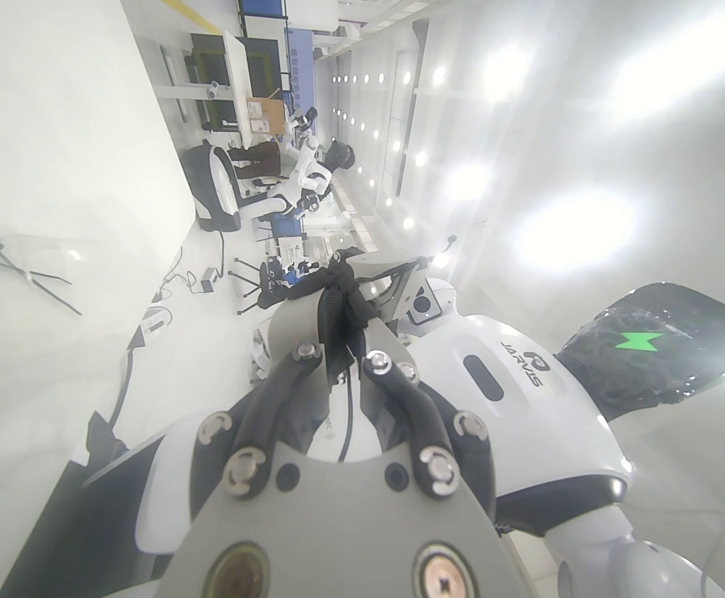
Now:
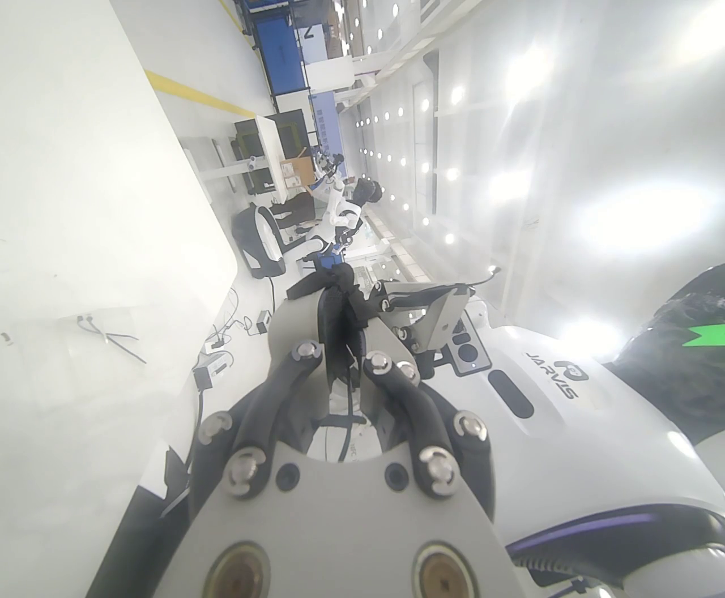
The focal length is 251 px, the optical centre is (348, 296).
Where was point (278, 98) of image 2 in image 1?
[248, 20]
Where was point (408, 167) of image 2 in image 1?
[380, 141]
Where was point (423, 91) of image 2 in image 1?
[407, 62]
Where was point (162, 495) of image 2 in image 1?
[83, 462]
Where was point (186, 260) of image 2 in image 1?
[136, 192]
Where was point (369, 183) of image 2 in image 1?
[343, 147]
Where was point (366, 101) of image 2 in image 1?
[346, 54]
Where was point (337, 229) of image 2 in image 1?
[304, 191]
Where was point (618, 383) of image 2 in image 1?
[568, 375]
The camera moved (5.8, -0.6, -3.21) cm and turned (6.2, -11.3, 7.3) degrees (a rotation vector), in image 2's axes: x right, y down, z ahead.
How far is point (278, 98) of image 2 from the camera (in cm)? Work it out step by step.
Match in image 1: (248, 20)
Lens distortion: small
Corrected for the turn = (248, 20) rotated by (-6.2, 11.3, -7.3) degrees = (282, 97)
Shift in x = 282 − 278 = 4 px, too small to triangulate
Depth ≈ 503.4 cm
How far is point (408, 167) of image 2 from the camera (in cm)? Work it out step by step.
Match in image 1: (380, 141)
Lens distortion: small
Corrected for the turn = (380, 141) rotated by (-6.2, 11.3, -7.3) degrees = (410, 166)
Shift in x = 410 − 408 = 2 px, too small to triangulate
Depth ≈ 594.8 cm
